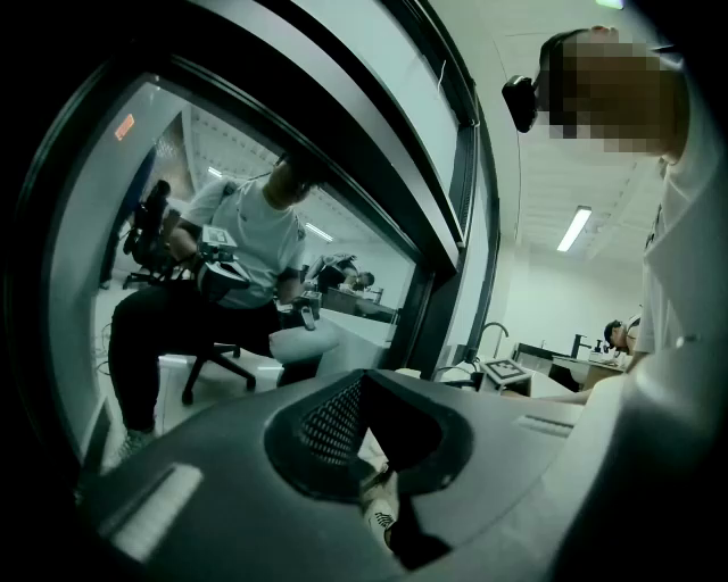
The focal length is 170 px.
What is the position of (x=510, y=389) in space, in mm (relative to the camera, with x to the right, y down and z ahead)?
(199, 139, 174)

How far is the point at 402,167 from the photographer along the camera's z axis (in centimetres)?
24.6

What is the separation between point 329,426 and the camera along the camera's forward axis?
0.221ft

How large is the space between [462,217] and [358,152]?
51.0cm

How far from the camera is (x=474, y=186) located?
1.875 ft

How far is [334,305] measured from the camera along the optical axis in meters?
1.75

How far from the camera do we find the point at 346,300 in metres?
1.68

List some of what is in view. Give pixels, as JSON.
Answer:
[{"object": "seated person", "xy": [243, 239]}]

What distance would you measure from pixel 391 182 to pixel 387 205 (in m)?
0.07

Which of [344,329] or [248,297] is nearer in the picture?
[248,297]

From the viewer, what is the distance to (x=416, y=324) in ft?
1.98

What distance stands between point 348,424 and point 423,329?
0.56 metres

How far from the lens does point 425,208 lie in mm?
322

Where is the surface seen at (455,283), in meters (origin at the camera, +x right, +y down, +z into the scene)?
(0.317, -0.016, 0.561)

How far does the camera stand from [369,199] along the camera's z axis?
1.068 feet

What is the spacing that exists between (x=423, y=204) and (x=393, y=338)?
0.49m

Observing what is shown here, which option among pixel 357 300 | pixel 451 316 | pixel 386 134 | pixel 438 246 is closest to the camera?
pixel 386 134

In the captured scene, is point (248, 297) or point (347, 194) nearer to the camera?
point (347, 194)
